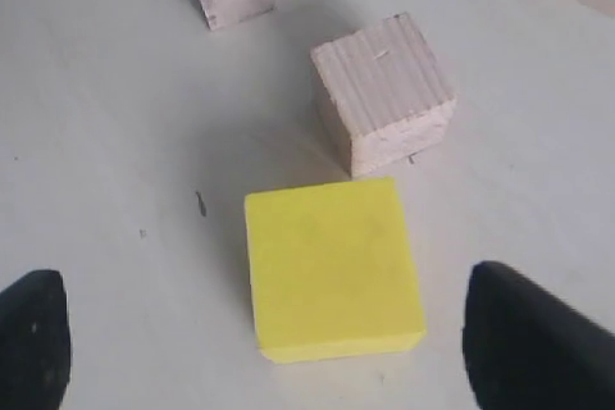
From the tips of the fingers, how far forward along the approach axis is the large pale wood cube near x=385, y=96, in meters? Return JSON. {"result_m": 0.164}
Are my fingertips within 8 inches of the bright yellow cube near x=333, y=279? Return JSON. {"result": true}
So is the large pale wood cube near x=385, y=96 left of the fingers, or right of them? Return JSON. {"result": "right"}
